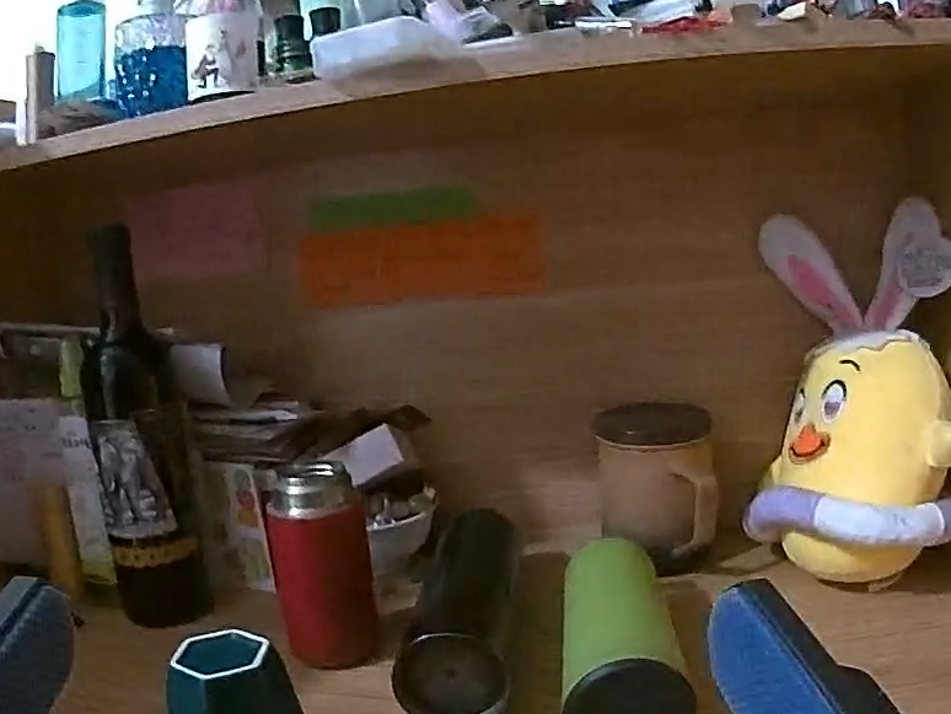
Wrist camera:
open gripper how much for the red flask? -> 61 millimeters
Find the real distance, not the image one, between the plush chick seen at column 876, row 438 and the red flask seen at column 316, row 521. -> 364 millimeters
